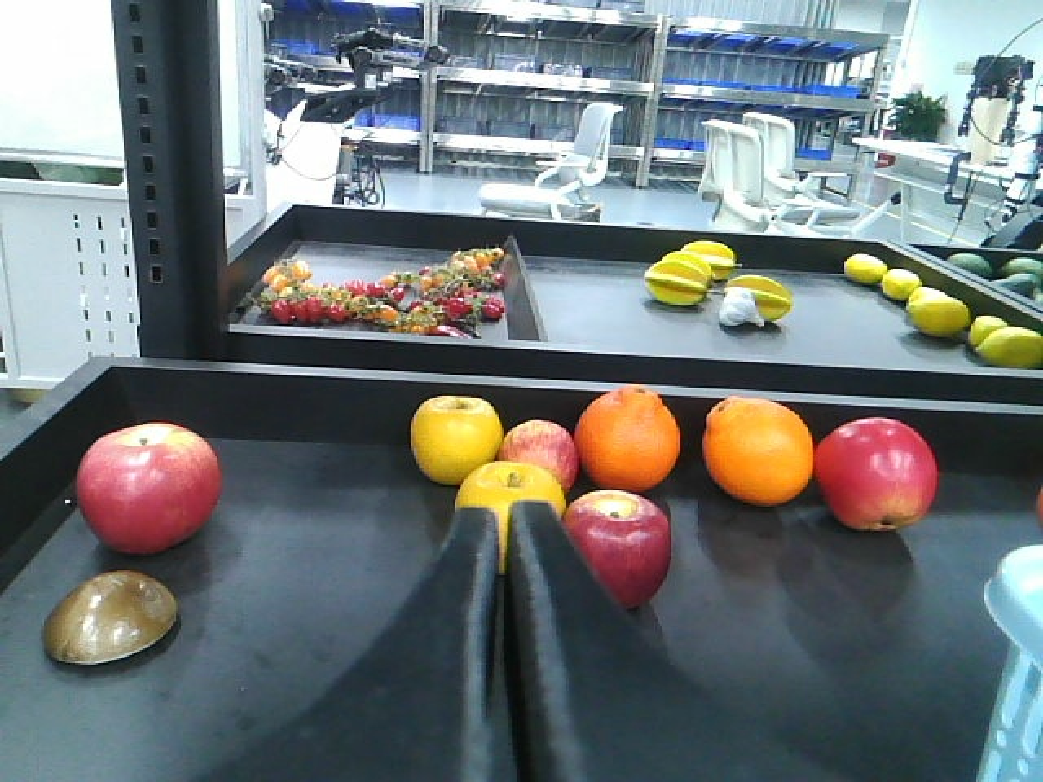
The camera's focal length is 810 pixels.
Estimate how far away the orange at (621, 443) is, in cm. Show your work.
Physical size ≈ 9.2 cm
Edge pixels: (581, 463), (674, 417)
Size in the image = √((674 - 581)² + (463 - 417)²) = 104 px
Depth = focal length × physical size / size in the image = 810 × 9.2 / 104 = 71.7 cm
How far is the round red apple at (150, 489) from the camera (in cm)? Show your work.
Physical size ≈ 8.8 cm
Edge pixels: (131, 428), (168, 546)
Size in the image = √((168 - 131)² + (546 - 428)²) = 124 px
Depth = focal length × physical size / size in the image = 810 × 8.8 / 124 = 57.5 cm
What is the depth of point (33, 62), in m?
1.732
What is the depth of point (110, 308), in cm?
185.9
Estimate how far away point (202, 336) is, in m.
0.794
